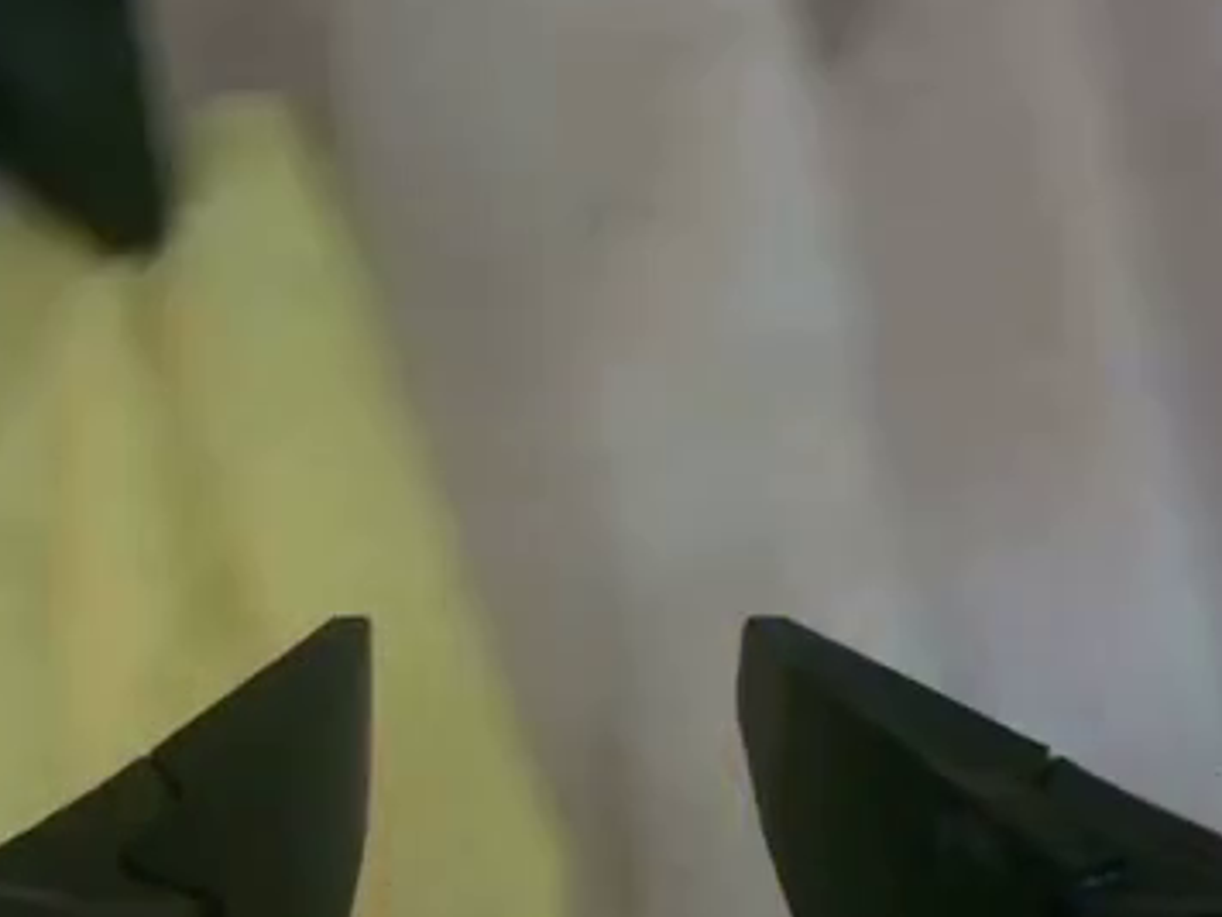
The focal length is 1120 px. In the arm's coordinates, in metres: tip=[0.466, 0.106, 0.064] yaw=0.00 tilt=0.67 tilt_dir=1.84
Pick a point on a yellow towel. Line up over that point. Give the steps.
Yellow towel: pixel (139, 458)
Spot straight below the gripper: (613, 709)
Gap right in the image ≈ -0.085 m
Gap up in the image ≈ 0.046 m
Image right, in the arm's axes = (cos(yaw), sin(yaw)) = (cos(0.00), sin(0.00)) = (1.000, 0.000)
Image up, in the arm's axes = (-sin(yaw), cos(yaw)) = (0.000, 1.000)
Move = gap right * image right + gap up * image up = -0.085 * (1.000, 0.000) + 0.046 * (0.000, 1.000) = (-0.085, 0.046) m
Goal = tip + move = (0.466, 0.106) + (-0.085, 0.046) = (0.381, 0.152) m
Distance to move = sqrt((-0.085)^2 + 0.046^2) = 0.097 m
Lined up before moving (within 0.02 m)? 0.097 >= 0.02, so no
